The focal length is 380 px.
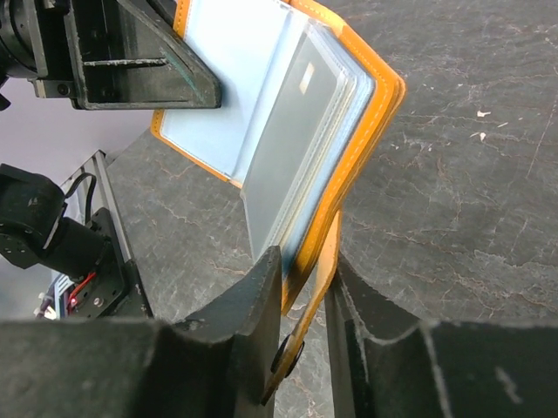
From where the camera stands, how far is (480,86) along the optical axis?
1.058 feet

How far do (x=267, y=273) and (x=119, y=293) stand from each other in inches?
14.76

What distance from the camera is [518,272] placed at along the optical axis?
0.744 ft

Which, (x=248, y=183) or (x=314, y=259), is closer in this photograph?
(x=314, y=259)

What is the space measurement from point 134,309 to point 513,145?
39.7 centimetres

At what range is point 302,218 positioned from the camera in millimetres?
130

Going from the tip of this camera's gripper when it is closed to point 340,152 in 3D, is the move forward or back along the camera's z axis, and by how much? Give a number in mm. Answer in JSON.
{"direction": "back", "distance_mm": 35}

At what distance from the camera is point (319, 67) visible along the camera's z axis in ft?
0.428

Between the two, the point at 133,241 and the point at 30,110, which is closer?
the point at 133,241

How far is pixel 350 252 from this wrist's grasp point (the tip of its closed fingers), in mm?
165

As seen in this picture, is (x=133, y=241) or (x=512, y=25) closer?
(x=512, y=25)

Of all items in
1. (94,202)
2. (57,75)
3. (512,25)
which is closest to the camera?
(57,75)

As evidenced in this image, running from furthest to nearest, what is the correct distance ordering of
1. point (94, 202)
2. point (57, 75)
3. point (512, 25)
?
point (94, 202), point (512, 25), point (57, 75)

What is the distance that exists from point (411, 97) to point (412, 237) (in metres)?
0.159

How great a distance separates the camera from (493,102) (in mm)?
306

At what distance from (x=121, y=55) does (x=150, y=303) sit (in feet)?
0.907

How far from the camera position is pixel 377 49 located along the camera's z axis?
1.435 feet

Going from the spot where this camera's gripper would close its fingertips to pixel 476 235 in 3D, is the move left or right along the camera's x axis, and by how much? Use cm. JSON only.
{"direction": "right", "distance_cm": 12.9}

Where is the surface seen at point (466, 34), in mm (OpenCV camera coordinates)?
(191, -178, 368)

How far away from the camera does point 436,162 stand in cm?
30.5

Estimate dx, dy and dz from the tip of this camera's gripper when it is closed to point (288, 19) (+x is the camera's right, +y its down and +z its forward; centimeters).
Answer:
(-0.6, -9.8, 1.2)

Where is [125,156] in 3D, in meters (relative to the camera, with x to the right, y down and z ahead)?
(-0.262, -0.090, 0.666)

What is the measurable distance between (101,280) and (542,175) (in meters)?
0.465

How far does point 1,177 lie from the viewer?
1.338ft

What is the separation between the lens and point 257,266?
0.390 feet

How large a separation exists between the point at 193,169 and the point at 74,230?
0.160 m

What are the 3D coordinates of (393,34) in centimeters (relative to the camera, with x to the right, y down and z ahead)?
(13.6, -20.7, 43.6)
